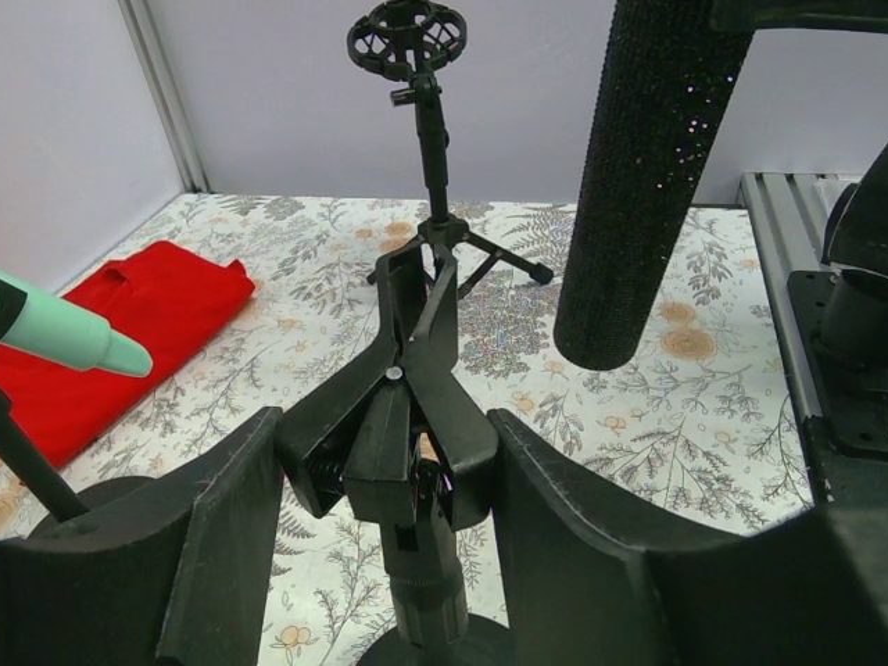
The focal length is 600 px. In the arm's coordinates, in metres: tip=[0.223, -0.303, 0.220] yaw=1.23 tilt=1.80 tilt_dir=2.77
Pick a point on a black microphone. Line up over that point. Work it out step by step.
Black microphone: at (675, 61)
Where the gripper would land: (389, 414)
Gap right in the image ~ 0.087 m
Gap up in the image ~ 0.069 m
Image right, in the arm's axes = (cos(yaw), sin(yaw)) = (cos(1.23), sin(1.23)) = (0.334, 0.942)
Image up, in the arm's axes = (-sin(yaw), cos(yaw)) = (-0.942, 0.334)
Move = gap right * image right + gap up * image up = 0.087 * (0.334, 0.942) + 0.069 * (-0.942, 0.334) = (-0.036, 0.105) m
Target = tip + move = (0.223, -0.303) + (-0.036, 0.105) = (0.187, -0.198) m
Length of the move = sqrt((-0.036)**2 + 0.105**2) = 0.111 m
Lined up to begin with (within 0.02 m)? 0.111 >= 0.02, so no
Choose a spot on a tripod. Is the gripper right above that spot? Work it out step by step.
Tripod: at (405, 40)
Where the gripper would land: (389, 414)
Gap right in the image ~ 0.009 m
Gap up in the image ~ 0.383 m
Image right, in the arm's axes = (cos(yaw), sin(yaw)) = (cos(1.23), sin(1.23)) = (0.334, 0.942)
Image up, in the arm's axes = (-sin(yaw), cos(yaw)) = (-0.942, 0.334)
Move = gap right * image right + gap up * image up = 0.009 * (0.334, 0.942) + 0.383 * (-0.942, 0.334) = (-0.358, 0.136) m
Target = tip + move = (0.223, -0.303) + (-0.358, 0.136) = (-0.135, -0.167) m
Length of the move = sqrt((-0.358)**2 + 0.136**2) = 0.383 m
Lined up (within 0.02 m)? 0.383 >= 0.02, so no
